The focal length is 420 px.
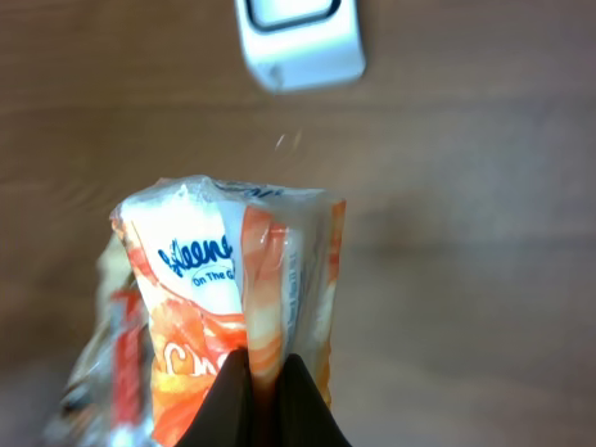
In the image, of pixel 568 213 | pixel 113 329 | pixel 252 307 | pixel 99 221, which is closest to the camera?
pixel 252 307

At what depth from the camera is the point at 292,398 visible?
0.236 feet

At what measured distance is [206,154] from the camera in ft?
1.311

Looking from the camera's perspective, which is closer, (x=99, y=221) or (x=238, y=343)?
(x=238, y=343)

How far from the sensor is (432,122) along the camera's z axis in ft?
1.115

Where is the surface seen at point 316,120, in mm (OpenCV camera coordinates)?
(16, -91, 368)

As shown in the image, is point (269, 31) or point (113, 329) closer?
point (269, 31)

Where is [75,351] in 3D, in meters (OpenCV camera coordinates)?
(-0.243, 0.140, 0.438)

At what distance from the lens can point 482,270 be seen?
0.326m

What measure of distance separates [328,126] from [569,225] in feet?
0.646

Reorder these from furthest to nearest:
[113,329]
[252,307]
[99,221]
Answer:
1. [99,221]
2. [113,329]
3. [252,307]

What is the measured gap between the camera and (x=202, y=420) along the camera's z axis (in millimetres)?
62

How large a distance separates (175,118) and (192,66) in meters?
0.055

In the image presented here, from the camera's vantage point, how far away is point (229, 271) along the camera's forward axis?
9.0 centimetres

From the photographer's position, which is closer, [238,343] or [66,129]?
[238,343]

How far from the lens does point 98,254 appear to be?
434 millimetres

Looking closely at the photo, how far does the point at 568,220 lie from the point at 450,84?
0.134 metres

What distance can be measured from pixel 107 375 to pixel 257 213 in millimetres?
392

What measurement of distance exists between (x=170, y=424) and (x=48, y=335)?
43.1 cm

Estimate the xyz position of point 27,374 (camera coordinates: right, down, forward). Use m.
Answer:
(-0.311, 0.174, 0.457)

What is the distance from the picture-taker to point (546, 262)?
313 mm

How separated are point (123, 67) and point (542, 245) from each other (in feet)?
1.397

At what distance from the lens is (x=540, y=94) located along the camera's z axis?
0.318 meters
